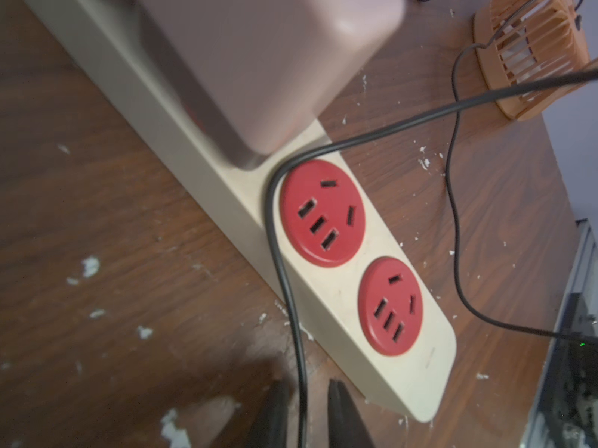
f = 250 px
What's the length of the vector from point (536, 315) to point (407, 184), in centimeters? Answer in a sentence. Between point (536, 315) and point (407, 184), the distance is 21.6 centimetres.
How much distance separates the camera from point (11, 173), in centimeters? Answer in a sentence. Point (11, 173) has a depth from the camera of 7.8 centimetres.
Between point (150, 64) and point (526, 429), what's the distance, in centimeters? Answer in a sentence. The vector from point (150, 64) to point (526, 429) has a length of 33.6 centimetres.
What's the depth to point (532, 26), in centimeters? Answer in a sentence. The photo places point (532, 26) at a depth of 26.5 centimetres.
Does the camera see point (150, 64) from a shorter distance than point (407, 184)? Yes.
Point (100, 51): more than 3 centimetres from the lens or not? Yes.
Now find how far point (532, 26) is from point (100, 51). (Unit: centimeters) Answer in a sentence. From point (100, 51) to point (532, 26) it is 37.6 centimetres.
